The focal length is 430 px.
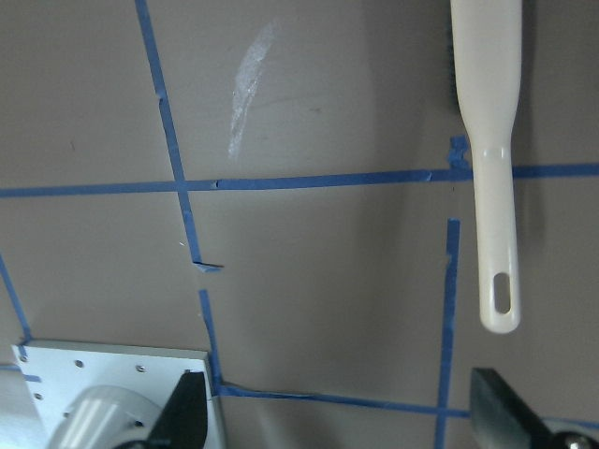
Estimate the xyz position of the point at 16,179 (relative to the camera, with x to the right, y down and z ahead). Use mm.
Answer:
(-289, -48, 437)

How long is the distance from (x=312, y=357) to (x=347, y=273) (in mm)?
108

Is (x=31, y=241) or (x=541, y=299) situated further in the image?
(x=31, y=241)

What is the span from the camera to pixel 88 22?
14.11 inches

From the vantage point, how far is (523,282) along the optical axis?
0.370 m

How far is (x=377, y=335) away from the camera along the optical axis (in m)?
0.421

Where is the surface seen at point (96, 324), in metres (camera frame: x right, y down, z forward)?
(-0.233, 0.112, 0.494)

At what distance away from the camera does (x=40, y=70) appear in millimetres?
384

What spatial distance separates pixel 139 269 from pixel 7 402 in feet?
1.105

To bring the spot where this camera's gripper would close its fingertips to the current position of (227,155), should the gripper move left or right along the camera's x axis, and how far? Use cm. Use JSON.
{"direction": "left", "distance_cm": 7.7}

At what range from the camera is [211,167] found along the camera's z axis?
0.388 metres

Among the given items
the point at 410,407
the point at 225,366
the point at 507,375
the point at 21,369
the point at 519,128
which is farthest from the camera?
the point at 21,369

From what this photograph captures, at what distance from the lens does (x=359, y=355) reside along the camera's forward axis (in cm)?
43.5

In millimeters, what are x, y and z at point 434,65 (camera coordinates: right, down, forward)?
(97, -118, 319)

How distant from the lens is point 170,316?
46.6cm

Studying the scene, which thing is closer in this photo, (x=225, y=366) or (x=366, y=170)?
(x=366, y=170)

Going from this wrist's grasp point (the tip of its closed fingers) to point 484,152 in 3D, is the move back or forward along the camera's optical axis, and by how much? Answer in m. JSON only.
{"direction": "forward", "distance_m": 0.117}

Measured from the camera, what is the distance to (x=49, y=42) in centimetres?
37.2

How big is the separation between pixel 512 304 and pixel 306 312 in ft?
0.650

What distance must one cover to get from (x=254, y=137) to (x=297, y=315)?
179mm

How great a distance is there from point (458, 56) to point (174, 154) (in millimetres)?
247

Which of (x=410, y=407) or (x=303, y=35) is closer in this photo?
(x=303, y=35)

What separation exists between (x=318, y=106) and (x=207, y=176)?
0.393 feet

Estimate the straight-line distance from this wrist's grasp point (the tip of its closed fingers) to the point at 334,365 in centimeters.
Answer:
29.8

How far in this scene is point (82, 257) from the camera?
0.460m

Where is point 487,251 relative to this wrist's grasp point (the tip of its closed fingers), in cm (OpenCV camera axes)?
(10.9, -4.1, 12.5)

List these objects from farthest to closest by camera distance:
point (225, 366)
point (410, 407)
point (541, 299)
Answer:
point (225, 366) > point (410, 407) > point (541, 299)
